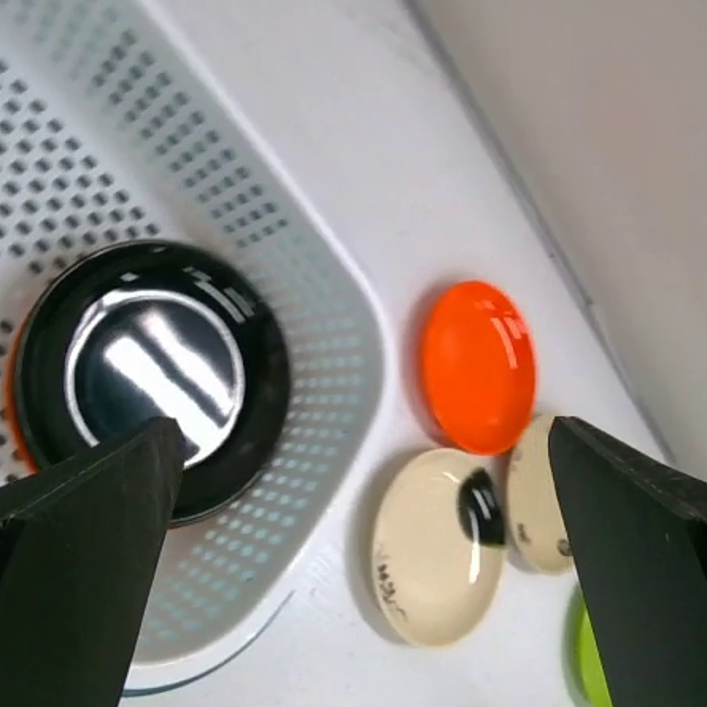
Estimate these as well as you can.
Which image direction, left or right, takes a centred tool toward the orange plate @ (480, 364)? Right.
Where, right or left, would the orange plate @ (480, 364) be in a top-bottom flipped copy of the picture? Right.
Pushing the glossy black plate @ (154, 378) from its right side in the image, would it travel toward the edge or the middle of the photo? The edge.
